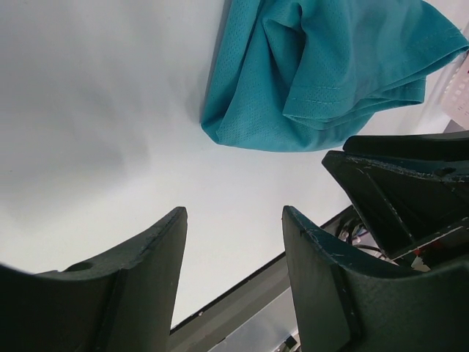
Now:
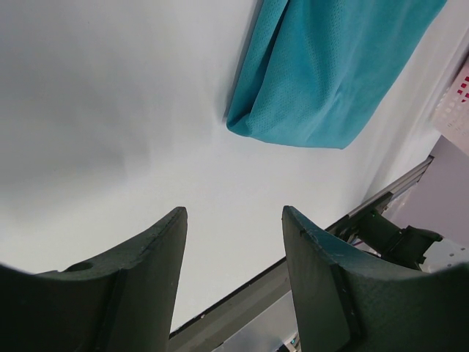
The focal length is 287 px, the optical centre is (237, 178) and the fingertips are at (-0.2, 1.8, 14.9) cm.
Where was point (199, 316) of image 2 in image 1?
[197, 313]
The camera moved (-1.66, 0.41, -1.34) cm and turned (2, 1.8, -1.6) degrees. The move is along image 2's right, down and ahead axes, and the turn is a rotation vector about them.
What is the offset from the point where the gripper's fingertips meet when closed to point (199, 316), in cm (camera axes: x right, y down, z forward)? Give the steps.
Match in image 1: (197, 313)
Lens distortion: small
Corrected for the turn = (197, 313) rotated by (-2, -1.8, 1.6) degrees = (183, 325)
Parallax in x = 183 - 199 = -16 px
Pixels from centre = 183 - 237 = -54 px
Depth = (focal length * move right - pixels from centre * move ahead) / parallax = (287 * (-1.66) - (-54) * (-1.34)) / (-16) = (-476.42 - 72.36) / (-16) = -548.78 / (-16) = 34.3 cm
Right of the camera ~ -4.5 cm
Down from the camera ~ 16.6 cm
From the fingertips = (right, down, depth) - fingertips = (-4.5, 16.6, 34.3) - (-0.2, 1.8, 14.9) = (-4.3, 14.8, 19.4) cm
Would closing now pinch that exact spot? no
